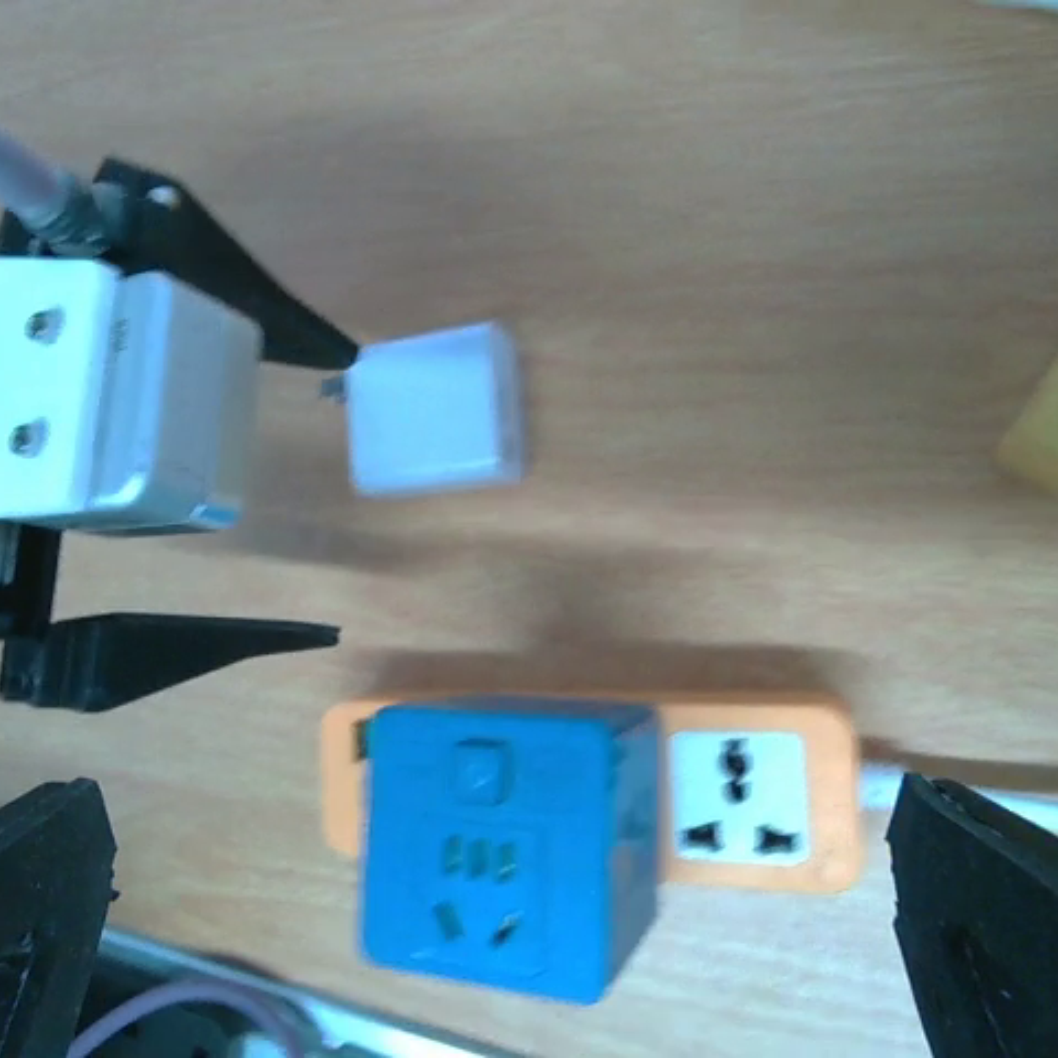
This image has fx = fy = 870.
Using screen coordinates where y increases downward, is the dy needed to move a cursor from the blue cube at (510, 865) to the white plug at (433, 397) negative or positive?

negative

Consider two claims. First: the blue cube at (510, 865) is farther from the lens than the white plug at (433, 397). Second: the white plug at (433, 397) is farther from the lens than the blue cube at (510, 865). Which one is wrong, the second claim or the first claim?

the first claim

Pulled directly away from the camera, would the blue cube at (510, 865) lead the way ahead of the white plug at (433, 397)?

no

